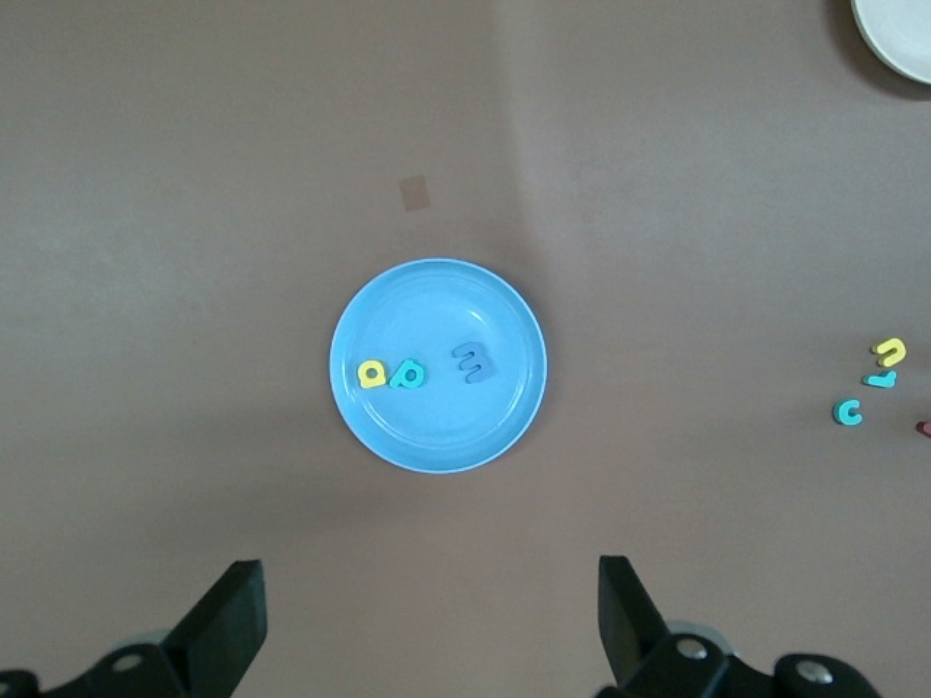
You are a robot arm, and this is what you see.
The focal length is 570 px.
### Give the distance from the end effector fingertips to the blue plate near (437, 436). No need to be exact.
about 38 centimeters

